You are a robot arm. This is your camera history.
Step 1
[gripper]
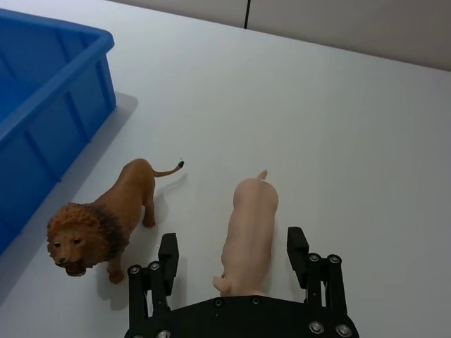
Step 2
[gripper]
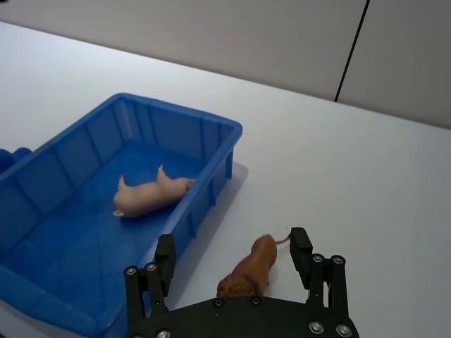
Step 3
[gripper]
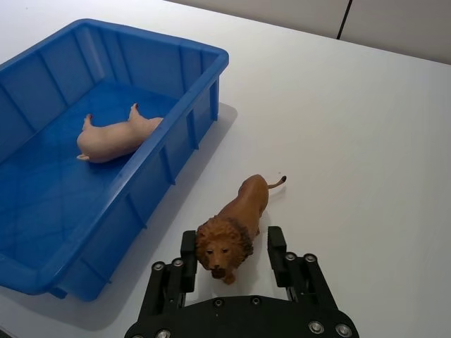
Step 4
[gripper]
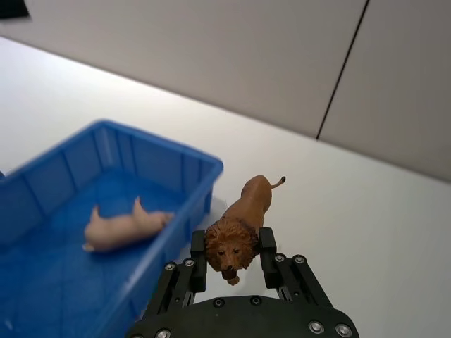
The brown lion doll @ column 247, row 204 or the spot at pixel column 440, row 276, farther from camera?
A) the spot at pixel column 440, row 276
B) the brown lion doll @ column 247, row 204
A
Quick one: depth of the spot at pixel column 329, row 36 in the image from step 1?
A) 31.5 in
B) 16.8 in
B
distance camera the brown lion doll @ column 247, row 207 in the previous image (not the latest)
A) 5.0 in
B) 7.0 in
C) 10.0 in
B
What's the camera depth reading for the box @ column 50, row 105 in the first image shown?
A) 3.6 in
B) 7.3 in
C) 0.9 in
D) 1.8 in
B
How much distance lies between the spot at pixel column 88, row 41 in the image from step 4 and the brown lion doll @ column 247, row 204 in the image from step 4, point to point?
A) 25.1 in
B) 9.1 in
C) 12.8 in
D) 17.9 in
A
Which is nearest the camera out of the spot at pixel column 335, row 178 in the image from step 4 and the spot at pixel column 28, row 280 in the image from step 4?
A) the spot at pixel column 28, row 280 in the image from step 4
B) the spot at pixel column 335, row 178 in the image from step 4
A
